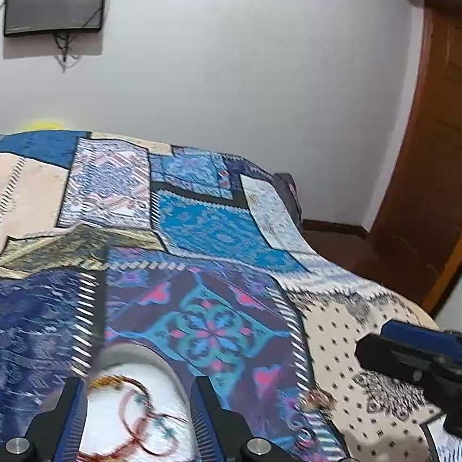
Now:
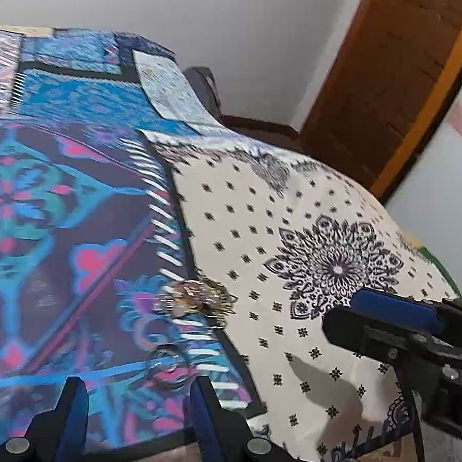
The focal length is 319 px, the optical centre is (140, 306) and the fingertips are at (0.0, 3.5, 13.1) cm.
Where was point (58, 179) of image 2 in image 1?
[241, 322]
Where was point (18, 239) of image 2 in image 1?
[223, 362]
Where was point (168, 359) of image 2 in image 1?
[304, 434]
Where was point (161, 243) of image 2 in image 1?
[297, 367]
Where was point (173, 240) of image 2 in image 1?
[304, 365]
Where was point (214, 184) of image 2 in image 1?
[325, 324]
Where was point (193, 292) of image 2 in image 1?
[314, 397]
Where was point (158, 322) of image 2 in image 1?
[297, 415]
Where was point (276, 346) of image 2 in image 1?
[358, 429]
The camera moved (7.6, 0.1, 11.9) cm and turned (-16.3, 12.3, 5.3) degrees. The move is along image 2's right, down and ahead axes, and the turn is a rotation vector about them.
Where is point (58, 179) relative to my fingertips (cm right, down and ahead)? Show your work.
Match in image 1: (241, 322)
Lens distortion: too large to triangulate
Depth by eye: about 17.2 cm
Right of the camera: about -4.8 cm
Down from the camera: about -7.5 cm
Offset = (right, down, depth) - fingertips = (-4.8, -7.5, 17.2) - (0.0, 3.5, 13.1) = (-4.8, -11.0, 4.1) cm
If I closed now, would that point be between the fingertips? no
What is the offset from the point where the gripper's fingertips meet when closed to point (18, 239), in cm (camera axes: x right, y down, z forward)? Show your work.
Match in image 1: (223, 362)
Lens distortion: too large to triangulate
Depth by eye: about 15.3 cm
Right of the camera: about -6.3 cm
Down from the camera: about -3.4 cm
Offset = (right, down, depth) - fingertips = (-6.3, -3.4, 15.3) - (0.0, 3.5, 13.1) = (-6.3, -6.9, 2.2) cm
If I closed now, would that point be between the fingertips? no
